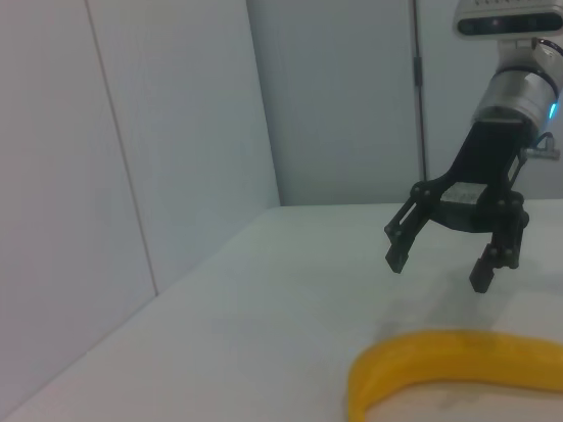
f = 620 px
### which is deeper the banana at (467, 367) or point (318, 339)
point (318, 339)

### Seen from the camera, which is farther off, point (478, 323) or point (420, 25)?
point (420, 25)

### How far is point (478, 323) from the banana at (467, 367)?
9.4 centimeters

